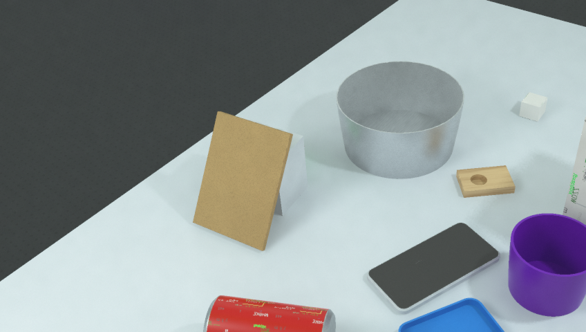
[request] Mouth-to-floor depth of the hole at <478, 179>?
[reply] About 0.009 m
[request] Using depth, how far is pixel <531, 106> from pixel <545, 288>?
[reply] About 0.349 m
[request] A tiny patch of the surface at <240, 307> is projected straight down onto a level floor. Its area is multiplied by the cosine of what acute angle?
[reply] About 9°
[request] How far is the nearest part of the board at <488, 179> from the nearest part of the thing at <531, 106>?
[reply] About 0.121 m
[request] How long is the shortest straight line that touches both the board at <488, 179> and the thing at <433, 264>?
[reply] About 0.051 m
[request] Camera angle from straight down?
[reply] About 50°
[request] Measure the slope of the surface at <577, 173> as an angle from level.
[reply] About 90°
